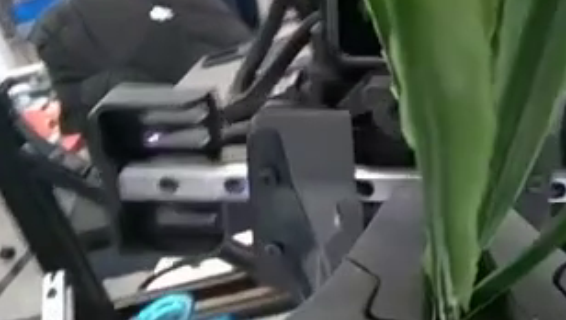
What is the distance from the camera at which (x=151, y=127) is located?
0.617ft

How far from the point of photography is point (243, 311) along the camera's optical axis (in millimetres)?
641

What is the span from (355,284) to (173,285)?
2.237 ft

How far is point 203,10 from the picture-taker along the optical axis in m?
1.813

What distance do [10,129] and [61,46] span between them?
49.84 inches

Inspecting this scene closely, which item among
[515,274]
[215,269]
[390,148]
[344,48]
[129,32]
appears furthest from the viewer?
[129,32]

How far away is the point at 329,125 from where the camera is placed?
0.542 feet

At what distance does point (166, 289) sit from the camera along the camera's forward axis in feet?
2.380

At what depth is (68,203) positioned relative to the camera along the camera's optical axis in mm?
635

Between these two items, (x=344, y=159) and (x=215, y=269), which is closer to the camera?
(x=344, y=159)

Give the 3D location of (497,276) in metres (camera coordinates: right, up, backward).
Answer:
(0.027, -0.015, -0.072)

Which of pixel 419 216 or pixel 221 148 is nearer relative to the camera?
pixel 419 216

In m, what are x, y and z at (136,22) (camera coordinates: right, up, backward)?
(-0.407, 0.392, -1.754)

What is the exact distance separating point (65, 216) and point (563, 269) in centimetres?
60.4

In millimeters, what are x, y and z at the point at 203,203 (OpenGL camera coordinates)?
(-24, -13, -196)

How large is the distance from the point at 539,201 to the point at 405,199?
76 millimetres

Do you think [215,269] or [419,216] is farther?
[215,269]

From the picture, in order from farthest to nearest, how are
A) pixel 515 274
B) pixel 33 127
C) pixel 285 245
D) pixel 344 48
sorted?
pixel 33 127, pixel 344 48, pixel 285 245, pixel 515 274

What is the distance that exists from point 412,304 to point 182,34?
1.769 meters

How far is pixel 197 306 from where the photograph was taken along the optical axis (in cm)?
68.6

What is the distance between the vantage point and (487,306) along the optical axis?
73 millimetres

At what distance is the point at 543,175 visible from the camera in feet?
0.505

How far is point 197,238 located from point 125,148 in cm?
3.7
